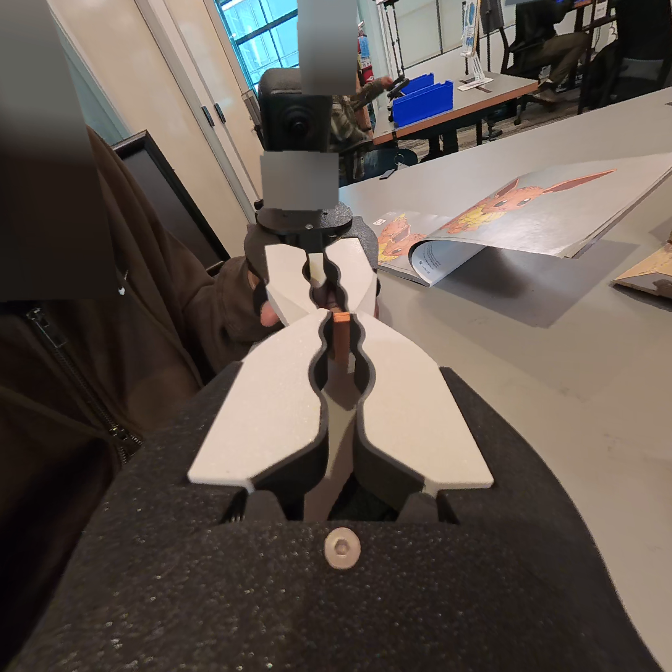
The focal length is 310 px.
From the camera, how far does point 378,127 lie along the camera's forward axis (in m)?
1.816

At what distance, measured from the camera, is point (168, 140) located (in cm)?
241.7

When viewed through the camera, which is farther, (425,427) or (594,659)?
(425,427)

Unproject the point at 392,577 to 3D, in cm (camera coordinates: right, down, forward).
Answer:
(0.9, 3.7, 4.7)

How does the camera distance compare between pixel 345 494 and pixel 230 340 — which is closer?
pixel 345 494

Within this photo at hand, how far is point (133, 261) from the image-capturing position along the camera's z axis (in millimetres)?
318

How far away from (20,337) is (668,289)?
1.495ft

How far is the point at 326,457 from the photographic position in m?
0.080

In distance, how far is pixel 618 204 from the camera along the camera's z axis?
7.30 inches

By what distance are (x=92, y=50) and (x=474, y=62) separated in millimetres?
2307

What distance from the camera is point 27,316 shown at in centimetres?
23.7

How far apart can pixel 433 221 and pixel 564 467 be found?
33.7 centimetres

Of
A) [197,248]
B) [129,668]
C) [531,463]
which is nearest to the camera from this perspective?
[129,668]

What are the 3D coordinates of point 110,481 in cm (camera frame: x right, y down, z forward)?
(-20.8, 13.4, 29.0)

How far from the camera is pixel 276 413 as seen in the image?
3.10 inches

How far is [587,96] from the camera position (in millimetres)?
2537

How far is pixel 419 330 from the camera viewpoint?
26.9 centimetres

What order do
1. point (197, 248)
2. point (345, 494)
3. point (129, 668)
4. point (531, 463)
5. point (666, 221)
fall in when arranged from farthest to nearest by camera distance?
point (197, 248) → point (666, 221) → point (345, 494) → point (531, 463) → point (129, 668)

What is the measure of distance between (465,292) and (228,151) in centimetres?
337.9

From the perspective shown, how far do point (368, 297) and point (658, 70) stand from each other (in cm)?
243.6

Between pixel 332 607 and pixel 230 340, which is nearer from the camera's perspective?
pixel 332 607

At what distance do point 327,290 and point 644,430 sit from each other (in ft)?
0.644

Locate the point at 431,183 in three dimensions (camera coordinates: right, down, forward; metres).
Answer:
(0.167, -0.265, 0.531)
